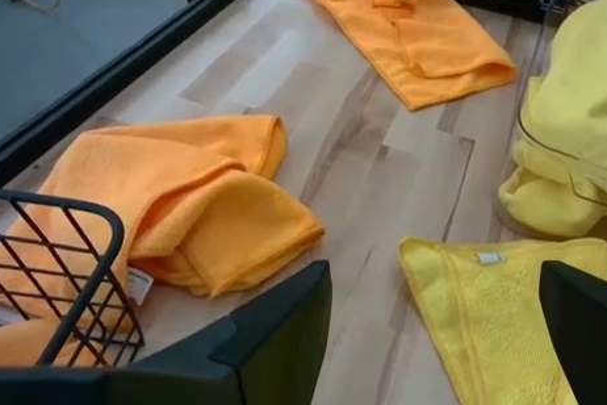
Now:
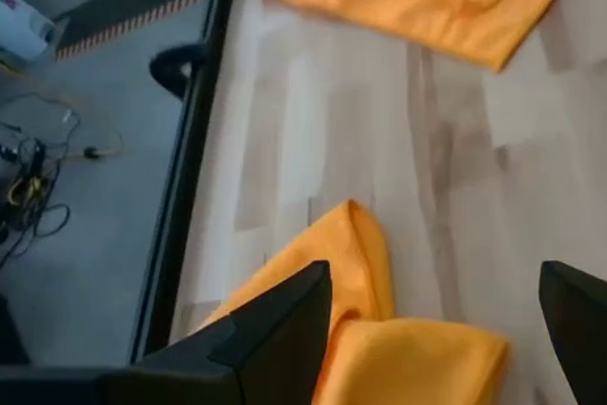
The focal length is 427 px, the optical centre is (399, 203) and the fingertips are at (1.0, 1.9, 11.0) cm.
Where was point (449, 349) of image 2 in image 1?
[289, 213]
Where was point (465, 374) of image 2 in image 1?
[289, 230]
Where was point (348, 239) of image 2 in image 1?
[264, 135]
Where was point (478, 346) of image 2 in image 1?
[306, 221]
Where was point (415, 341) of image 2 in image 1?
[272, 198]
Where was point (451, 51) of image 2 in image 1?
[392, 85]
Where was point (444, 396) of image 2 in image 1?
[268, 236]
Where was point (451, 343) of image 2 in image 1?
[291, 211]
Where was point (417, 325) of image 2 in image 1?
[278, 191]
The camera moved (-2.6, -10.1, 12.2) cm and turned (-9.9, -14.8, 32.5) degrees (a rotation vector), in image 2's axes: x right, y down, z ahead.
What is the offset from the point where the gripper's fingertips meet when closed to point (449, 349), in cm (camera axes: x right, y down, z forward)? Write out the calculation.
In image 1: (289, 213)
Lens distortion: small
With the camera's turn undone = (289, 213) rotated by (9.9, 14.8, -32.5) degrees = (398, 169)
Shift in y = 169 - 349 = -180 px
Pixels from centre = 169 - 203 = -34 px
Depth = (focal length * move down - pixels from centre * move ahead) / shift = (427 * (-10.1) - (-34) * 12.2) / (-180) = (-4312.7 - (-414.8)) / (-180) = -3897.9 / (-180) = 21.7 cm
Right of the camera = (x - centre x) * depth / focal length = (449 - 399) * 21.7 / 427 = 2.5 cm
Down from the camera = (y - centre y) * depth / focal length = (349 - 203) * 21.7 / 427 = 7.4 cm
Offset = (right, down, depth) - fingertips = (2.5, 7.4, 21.7) - (1.0, 1.9, 11.0) = (1.5, 5.5, 10.7) cm
Between the fingers? no
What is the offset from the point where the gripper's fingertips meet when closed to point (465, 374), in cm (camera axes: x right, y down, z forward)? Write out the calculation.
In image 1: (289, 230)
Lens distortion: small
With the camera's turn undone = (289, 230) rotated by (9.9, 14.8, -32.5) degrees = (407, 183)
Shift in y = 183 - 374 = -191 px
Pixels from centre = 183 - 203 = -20 px
Depth = (focal length * move down - pixels from centre * move ahead) / shift = (427 * (-10.1) - (-20) * 12.2) / (-191) = (-4312.7 - (-244)) / (-191) = -4068.7 / (-191) = 21.3 cm
Right of the camera = (x - centre x) * depth / focal length = (465 - 399) * 21.3 / 427 = 3.3 cm
Down from the camera = (y - centre y) * depth / focal length = (374 - 203) * 21.3 / 427 = 8.5 cm
Offset = (right, down, depth) - fingertips = (3.3, 8.5, 21.3) - (1.0, 1.9, 11.0) = (2.3, 6.6, 10.3) cm
Between the fingers? no
